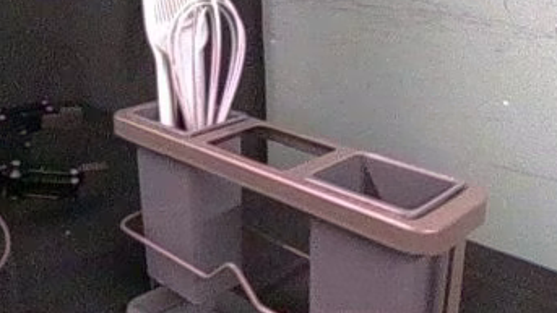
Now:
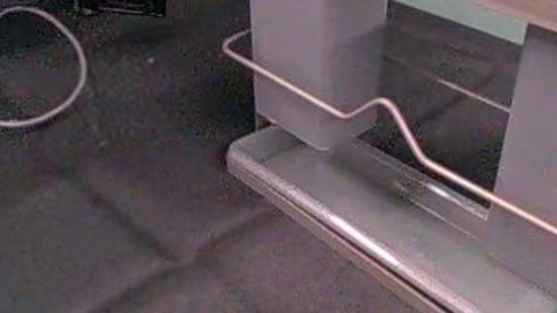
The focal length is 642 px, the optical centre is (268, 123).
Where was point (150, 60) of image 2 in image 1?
[66, 233]
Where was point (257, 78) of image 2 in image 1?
[147, 249]
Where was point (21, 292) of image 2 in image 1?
out of view
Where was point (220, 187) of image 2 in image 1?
out of view
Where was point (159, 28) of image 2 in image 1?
[76, 206]
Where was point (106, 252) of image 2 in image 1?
out of view
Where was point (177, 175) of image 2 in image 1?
out of view
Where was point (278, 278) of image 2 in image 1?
out of view
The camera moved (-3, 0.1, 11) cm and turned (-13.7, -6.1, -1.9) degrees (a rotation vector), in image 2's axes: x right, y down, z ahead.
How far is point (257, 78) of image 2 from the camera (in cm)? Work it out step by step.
In image 1: (147, 249)
Lens distortion: small
Corrected for the turn = (147, 249) rotated by (13.7, 6.1, 1.9) degrees = (217, 90)
Shift in x = 217 - 257 = -40 px
Pixels from centre = 217 - 268 = -51 px
Depth = (focal length * move right - pixels from centre * move ahead) / shift = (642 * (-3) - (-51) * 11) / (-40) = (-1926 - (-561)) / (-40) = -1365 / (-40) = 34.1 cm
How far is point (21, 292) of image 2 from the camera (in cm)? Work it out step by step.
In image 1: out of view, so can't triangulate
Depth by eye ~ 31.5 cm
